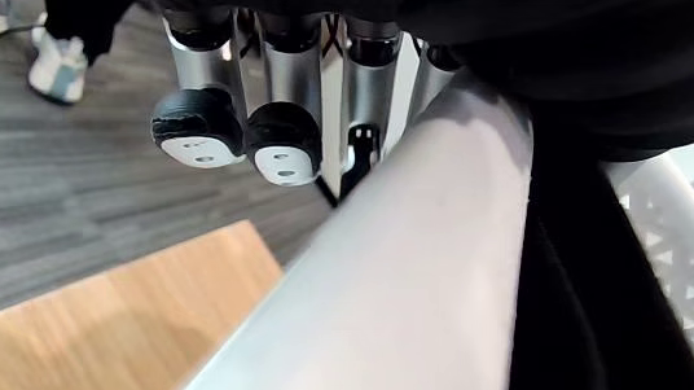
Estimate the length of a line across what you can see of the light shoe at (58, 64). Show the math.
Physical size ≈ 13.3 cm
Edges: (55, 102), (61, 39)
Apparent size = √((61 − 55)² + (102 − 39)²) = 63 px
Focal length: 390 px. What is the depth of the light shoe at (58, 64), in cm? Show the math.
Depth = focal length × physical size / apparent size = 390 × 13.3 / 63 = 82.3 cm
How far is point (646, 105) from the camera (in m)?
0.07
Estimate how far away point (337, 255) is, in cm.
5.1
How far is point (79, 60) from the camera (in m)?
0.84
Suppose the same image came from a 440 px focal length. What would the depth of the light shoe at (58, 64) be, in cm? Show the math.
Depth = focal length × physical size / apparent size = 440 × 13.3 / 63 = 92.9 cm
